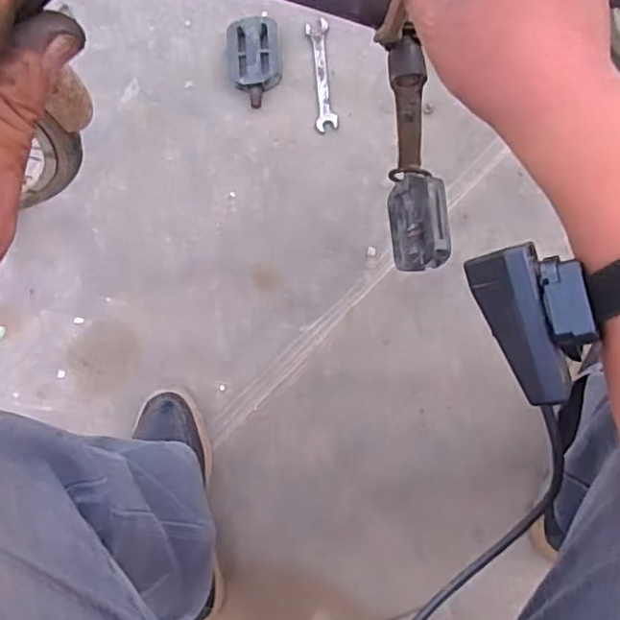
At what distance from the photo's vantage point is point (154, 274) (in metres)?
0.810

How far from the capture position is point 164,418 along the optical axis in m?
0.752

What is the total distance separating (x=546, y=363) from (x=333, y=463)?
1.725 feet

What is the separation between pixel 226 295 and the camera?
79.6 cm

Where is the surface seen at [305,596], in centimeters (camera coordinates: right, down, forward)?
(-0.5, 34.2, 75.2)

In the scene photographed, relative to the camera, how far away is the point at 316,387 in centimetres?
76.2

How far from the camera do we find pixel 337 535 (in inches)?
29.84

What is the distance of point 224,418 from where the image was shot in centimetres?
77.3

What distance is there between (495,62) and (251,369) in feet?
1.835

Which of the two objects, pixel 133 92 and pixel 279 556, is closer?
pixel 279 556

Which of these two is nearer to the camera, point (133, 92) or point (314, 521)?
point (314, 521)

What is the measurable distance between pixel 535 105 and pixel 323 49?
609 mm

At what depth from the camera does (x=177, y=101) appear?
83.5 cm

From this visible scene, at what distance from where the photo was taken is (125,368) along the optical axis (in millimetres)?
797

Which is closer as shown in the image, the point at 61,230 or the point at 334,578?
the point at 334,578

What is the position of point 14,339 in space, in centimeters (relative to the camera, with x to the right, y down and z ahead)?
(-38.8, 3.9, 82.9)

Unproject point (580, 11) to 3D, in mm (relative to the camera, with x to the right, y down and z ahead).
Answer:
(112, -124, 261)

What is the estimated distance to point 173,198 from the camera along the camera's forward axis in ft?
2.683

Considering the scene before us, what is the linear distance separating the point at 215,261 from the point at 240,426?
210 millimetres

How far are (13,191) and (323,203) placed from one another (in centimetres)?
63.5

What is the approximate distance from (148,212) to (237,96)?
19.1 cm
